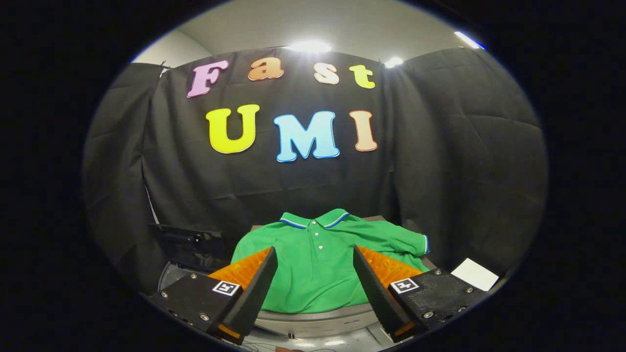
<question>Check whether the spot at pixel (321, 252) lies at a greater depth than the spot at pixel (281, 182). Yes or no?</question>
<answer>no</answer>
<question>At what distance from the camera does the spot at pixel (349, 220) appear?</question>
<answer>about 41.2 cm</answer>
<question>How far do you reckon the spot at pixel (335, 125) is from the spot at pixel (360, 148)?</question>
<answer>about 22.0 cm</answer>
<question>Find the real distance, not the image one, between the spot at pixel (409, 227) and the spot at pixel (349, 220).</question>
<answer>about 73.9 cm</answer>
